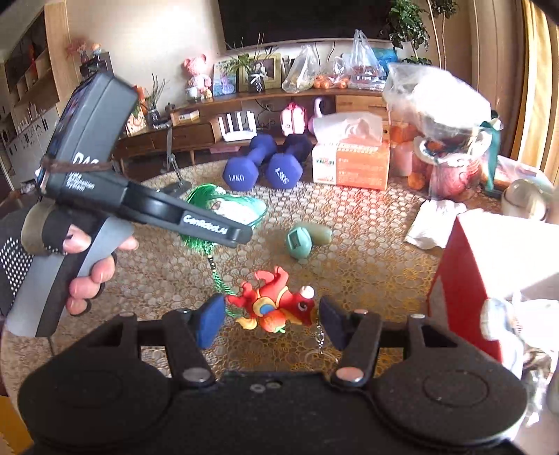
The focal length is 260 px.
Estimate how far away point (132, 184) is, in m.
0.129
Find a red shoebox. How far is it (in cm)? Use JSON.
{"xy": [493, 254], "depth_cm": 14.1}
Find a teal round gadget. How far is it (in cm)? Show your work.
Position in the image: (297, 240)
Endpoints: (294, 227), (304, 258)
Size in the image = √((304 - 294)² + (258 - 227)²) = 33 px
Real size ≈ 3.9 cm
Distance = focal length × real size / size in the image = 260 × 3.9 / 33 = 30.7 cm
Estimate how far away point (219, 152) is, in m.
1.927
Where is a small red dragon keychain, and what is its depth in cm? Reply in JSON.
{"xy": [270, 305], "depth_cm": 13.3}
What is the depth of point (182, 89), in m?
1.818
